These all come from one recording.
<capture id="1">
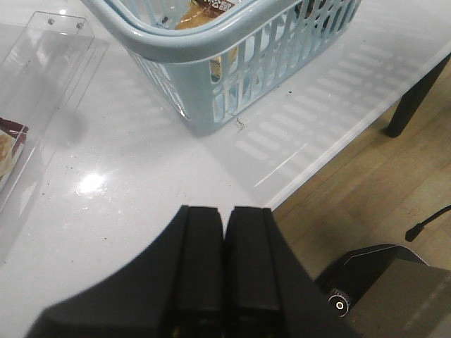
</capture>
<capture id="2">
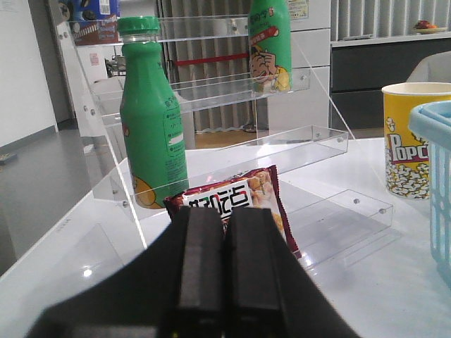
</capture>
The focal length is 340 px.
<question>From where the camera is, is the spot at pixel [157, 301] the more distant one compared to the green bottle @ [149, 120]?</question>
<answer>No.</answer>
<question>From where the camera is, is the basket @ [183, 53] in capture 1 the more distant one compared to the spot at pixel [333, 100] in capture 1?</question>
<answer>No.</answer>
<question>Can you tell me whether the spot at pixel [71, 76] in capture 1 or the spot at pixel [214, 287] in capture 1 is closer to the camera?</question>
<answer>spot at pixel [214, 287] in capture 1</answer>
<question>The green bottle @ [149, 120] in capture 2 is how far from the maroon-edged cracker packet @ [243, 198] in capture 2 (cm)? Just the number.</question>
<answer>13.4</answer>
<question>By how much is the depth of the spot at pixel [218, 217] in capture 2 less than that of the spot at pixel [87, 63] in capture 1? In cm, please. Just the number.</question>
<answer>36.6</answer>
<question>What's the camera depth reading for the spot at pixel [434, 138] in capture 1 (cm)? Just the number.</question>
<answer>124.0</answer>
